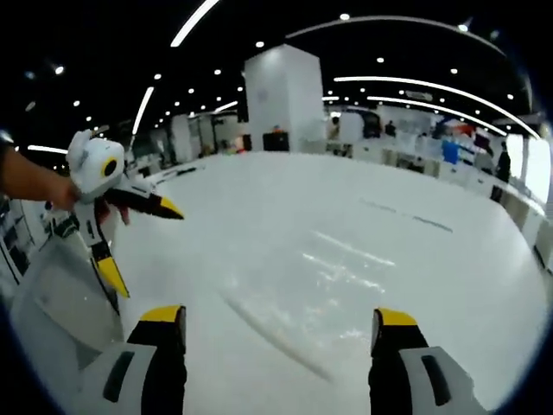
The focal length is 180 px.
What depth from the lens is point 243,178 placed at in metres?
0.726

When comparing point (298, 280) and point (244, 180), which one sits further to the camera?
point (244, 180)

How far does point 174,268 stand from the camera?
0.910 feet

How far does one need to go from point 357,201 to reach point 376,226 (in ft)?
0.432

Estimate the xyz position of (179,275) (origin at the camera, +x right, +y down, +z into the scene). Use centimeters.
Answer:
(-16.4, 9.4, 26.3)

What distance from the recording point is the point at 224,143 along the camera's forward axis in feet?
15.856

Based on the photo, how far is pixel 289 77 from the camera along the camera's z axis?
74.54 inches

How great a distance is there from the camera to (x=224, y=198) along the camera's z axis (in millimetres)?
549

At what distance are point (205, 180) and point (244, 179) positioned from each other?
0.208 metres

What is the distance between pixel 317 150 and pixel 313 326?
2562 millimetres

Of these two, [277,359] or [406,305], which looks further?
[406,305]

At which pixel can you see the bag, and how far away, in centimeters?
(333,272), 25.1 centimeters

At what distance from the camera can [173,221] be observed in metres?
0.437

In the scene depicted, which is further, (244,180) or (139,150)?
(139,150)

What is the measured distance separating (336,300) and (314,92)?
2808 millimetres

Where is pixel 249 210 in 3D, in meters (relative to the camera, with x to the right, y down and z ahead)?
(-0.071, -0.021, 0.454)

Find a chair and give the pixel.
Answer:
(53, 298)

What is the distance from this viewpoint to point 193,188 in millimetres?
685

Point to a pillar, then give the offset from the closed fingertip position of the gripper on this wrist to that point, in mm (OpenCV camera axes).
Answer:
(285,96), offset (95, -1686, 1905)

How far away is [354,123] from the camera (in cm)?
194.9
